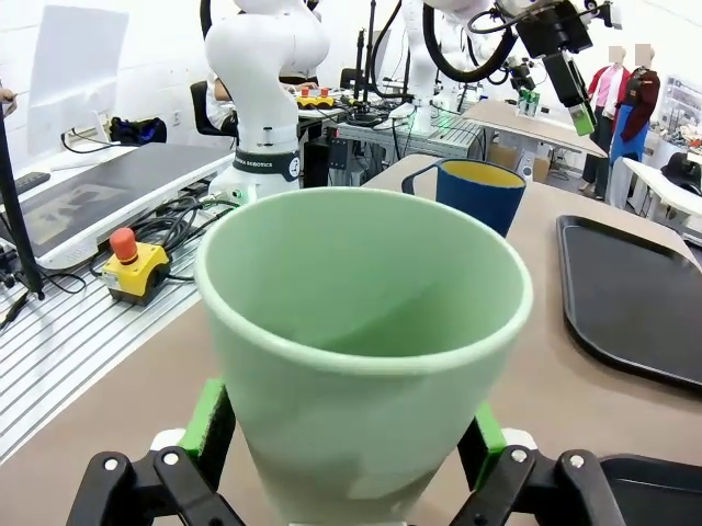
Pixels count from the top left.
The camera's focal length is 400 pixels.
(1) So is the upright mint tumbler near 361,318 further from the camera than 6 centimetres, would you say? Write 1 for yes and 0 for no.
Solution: 1
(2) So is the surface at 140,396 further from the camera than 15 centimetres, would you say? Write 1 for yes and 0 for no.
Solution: 1
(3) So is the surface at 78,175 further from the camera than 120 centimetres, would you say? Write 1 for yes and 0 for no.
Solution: 0
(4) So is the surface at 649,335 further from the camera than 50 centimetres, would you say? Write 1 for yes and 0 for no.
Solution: 0
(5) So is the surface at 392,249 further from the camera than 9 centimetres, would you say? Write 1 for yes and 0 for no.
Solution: 1
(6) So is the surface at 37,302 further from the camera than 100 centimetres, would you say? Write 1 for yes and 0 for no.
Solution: 0
